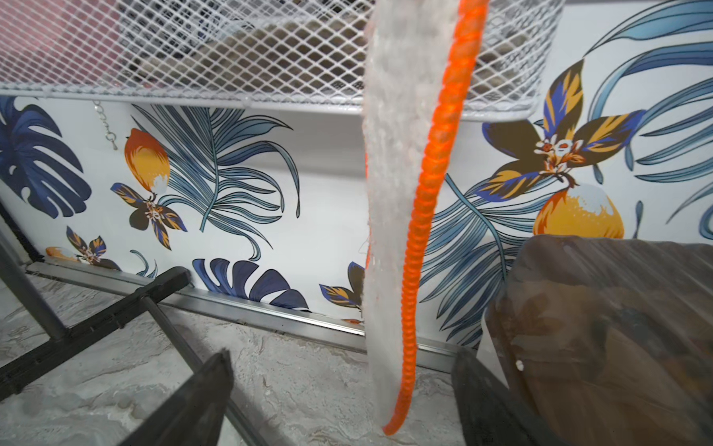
Q1. Give me the difference in range between the point at (294, 166) and the point at (514, 105), the first being farther. In inches, please. Just the number.
A1. 7.6

Q2. camera to the point at (222, 408) distance pls
In inches, please. Just the number.
A2. 3.4

Q3. Tell me which of the point at (138, 394) and the point at (589, 115) sits nearer to the lens.
A3. point at (589, 115)

Q4. Identify whichever of the point at (585, 205) and the point at (491, 93) lies farther from the camera.
A4. point at (585, 205)

